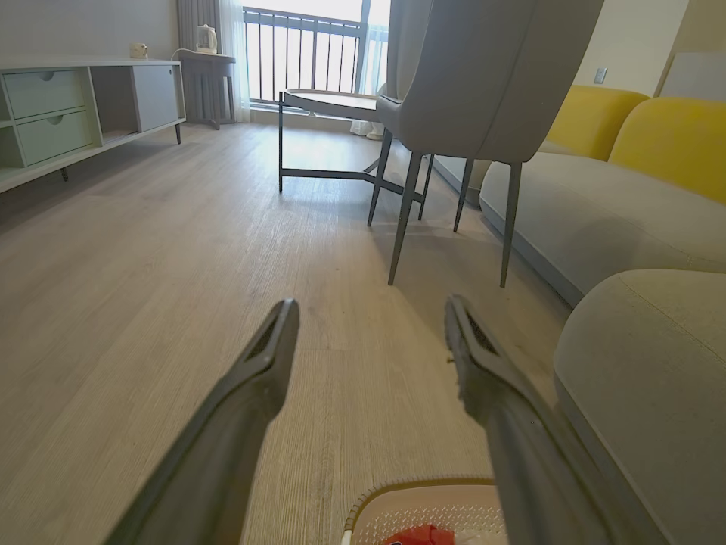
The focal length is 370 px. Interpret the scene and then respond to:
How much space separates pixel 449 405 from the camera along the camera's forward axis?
2.522 feet

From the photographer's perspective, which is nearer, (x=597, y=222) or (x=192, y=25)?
(x=597, y=222)

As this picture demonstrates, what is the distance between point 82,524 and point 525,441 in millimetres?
709

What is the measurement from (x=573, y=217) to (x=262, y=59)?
349.5 cm

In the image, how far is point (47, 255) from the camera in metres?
1.164

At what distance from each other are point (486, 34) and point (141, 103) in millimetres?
1877

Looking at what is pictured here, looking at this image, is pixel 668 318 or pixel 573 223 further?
pixel 573 223

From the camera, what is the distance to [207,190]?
181.8cm

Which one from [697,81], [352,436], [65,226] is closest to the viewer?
[352,436]

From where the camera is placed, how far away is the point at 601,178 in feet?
3.967

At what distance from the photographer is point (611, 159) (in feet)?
5.733

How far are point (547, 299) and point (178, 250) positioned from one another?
1.244 m

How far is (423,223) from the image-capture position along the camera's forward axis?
5.519 feet

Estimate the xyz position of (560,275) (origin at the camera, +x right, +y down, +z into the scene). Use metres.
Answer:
(0.633, 0.008, 1.149)

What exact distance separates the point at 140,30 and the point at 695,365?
3.530 metres

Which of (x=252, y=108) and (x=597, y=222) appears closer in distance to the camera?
(x=597, y=222)

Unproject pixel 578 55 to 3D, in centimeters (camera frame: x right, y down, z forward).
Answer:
(54.5, -54.9, 87.3)

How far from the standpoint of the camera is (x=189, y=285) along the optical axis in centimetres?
108.9

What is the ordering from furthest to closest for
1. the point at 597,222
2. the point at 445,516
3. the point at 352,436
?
the point at 597,222, the point at 352,436, the point at 445,516

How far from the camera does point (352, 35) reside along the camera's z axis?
11.504 ft

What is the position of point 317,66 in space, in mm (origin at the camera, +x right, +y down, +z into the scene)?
(-459, -2058, 3631)

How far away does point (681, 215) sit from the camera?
35.46 inches

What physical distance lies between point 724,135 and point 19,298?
2.308 meters
